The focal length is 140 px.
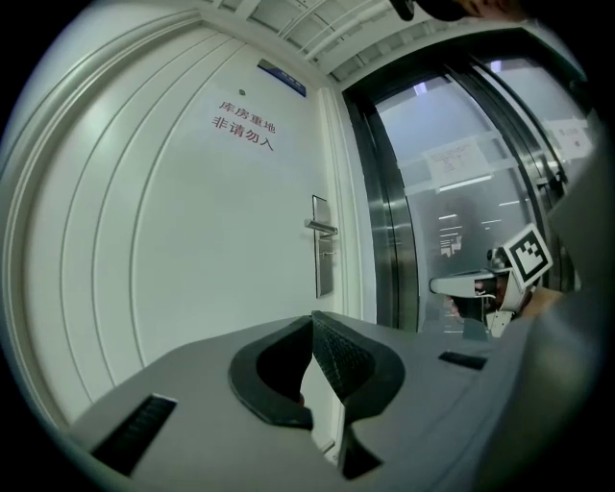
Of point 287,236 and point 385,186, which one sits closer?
point 287,236

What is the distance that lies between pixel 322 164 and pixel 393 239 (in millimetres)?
542

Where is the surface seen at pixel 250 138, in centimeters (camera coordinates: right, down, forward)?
(-16.7, -29.5, 33.6)

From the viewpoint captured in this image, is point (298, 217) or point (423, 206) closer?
point (298, 217)

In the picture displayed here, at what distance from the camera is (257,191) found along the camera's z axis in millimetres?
339

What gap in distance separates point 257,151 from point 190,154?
0.572 ft

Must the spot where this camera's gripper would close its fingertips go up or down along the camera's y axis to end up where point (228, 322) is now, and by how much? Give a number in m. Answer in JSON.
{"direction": "down", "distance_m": 0.105}

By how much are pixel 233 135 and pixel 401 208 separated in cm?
83.3

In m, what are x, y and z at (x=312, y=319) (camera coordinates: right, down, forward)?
(0.002, 0.055, 0.098)

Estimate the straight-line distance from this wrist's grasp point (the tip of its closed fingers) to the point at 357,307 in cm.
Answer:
44.8

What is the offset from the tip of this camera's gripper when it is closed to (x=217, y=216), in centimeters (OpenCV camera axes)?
(-19.9, -11.0, 15.8)

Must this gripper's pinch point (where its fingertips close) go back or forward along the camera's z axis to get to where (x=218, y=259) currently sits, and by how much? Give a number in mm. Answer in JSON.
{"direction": "forward", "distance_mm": 149}

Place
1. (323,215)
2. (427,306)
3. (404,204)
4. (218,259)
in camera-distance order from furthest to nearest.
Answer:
(404,204)
(427,306)
(323,215)
(218,259)

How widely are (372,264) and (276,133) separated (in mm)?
674

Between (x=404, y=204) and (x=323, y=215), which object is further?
(x=404, y=204)

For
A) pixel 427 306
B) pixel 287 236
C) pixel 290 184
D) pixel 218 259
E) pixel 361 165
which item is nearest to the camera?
pixel 218 259

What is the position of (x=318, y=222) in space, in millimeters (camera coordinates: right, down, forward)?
(22, -57, 375)

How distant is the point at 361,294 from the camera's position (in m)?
0.504

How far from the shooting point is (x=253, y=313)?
0.289 m

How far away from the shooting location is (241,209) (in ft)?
1.007

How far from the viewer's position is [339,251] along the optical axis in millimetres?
493

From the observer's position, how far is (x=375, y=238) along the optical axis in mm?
702

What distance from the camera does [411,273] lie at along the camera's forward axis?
2.153ft

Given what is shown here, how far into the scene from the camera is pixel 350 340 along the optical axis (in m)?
0.068

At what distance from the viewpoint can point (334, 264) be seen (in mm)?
487

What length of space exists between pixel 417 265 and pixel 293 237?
2.183 feet

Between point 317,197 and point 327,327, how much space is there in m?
0.461
